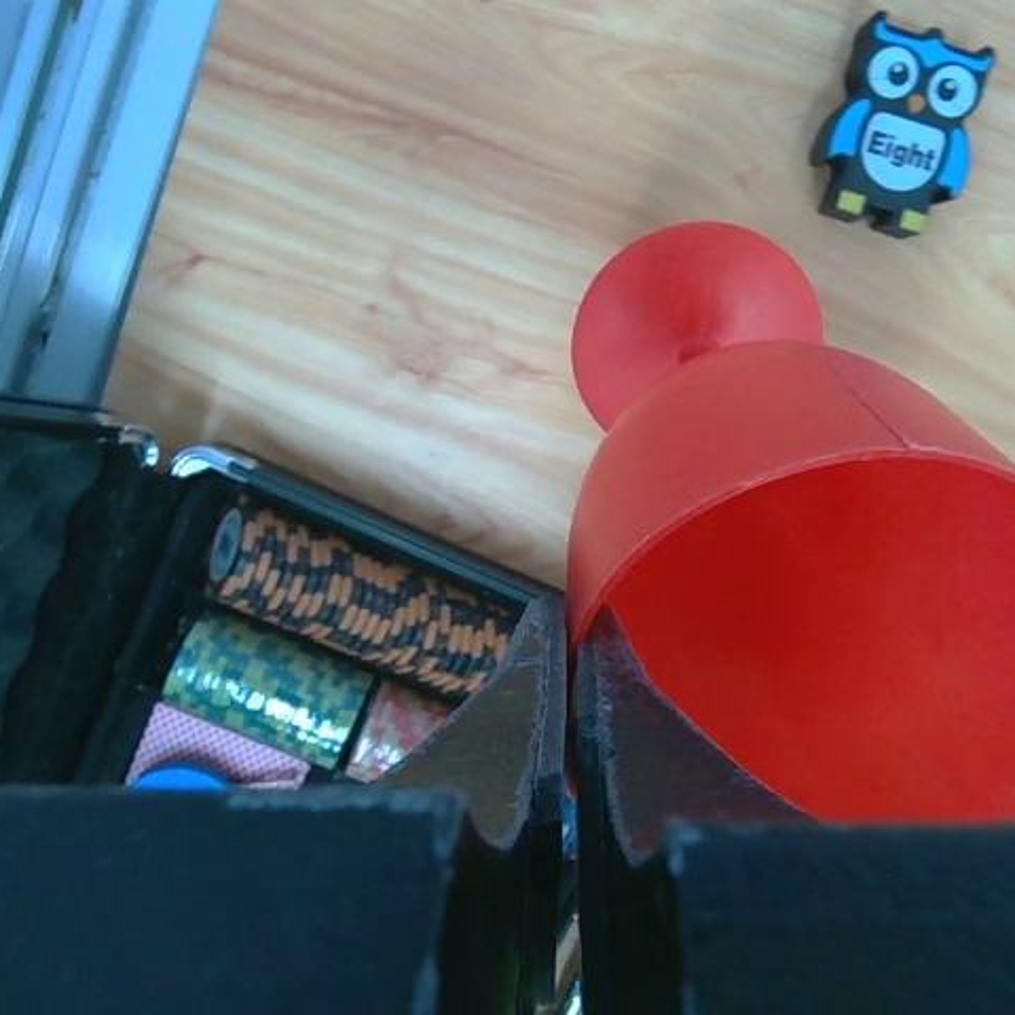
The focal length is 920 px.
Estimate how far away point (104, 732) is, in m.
0.339
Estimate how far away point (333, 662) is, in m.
0.342
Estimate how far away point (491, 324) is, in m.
0.352
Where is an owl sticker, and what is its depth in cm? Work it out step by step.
Pixel: (891, 146)
Edge pixels: (841, 109), (969, 151)
Apparent size = sqrt((969 - 841)^2 + (151 - 109)^2) = 135 px
True size ≈ 5.0 cm
Distance from the camera = focal length * true size / apparent size = 920 * 5.0 / 135 = 34.1 cm
